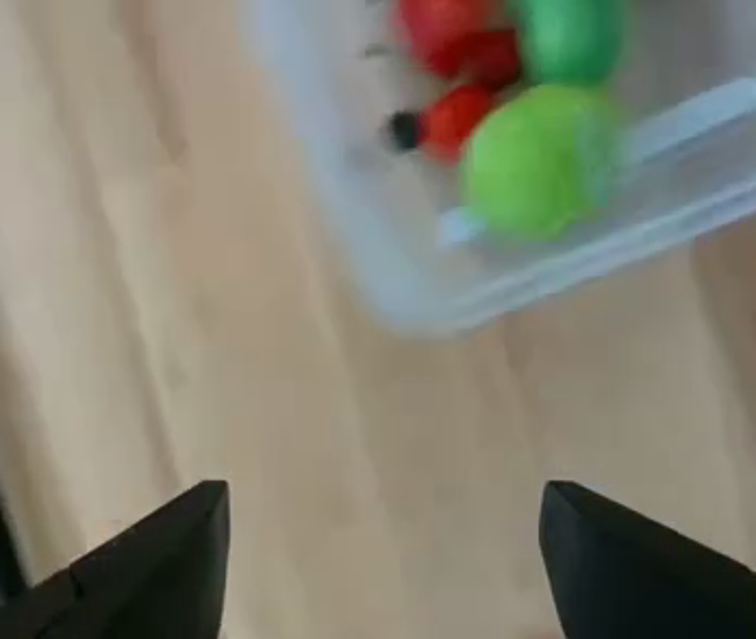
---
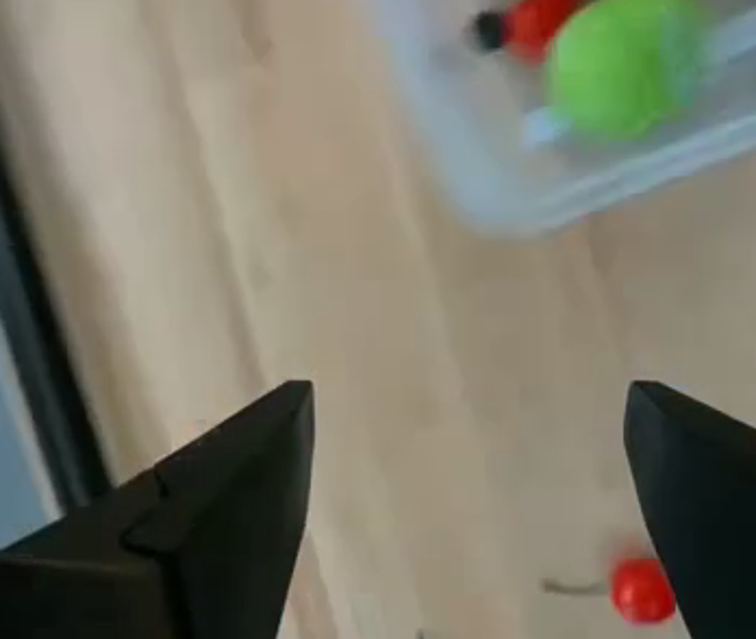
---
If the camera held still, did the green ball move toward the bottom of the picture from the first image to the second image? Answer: no
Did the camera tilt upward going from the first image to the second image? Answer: no
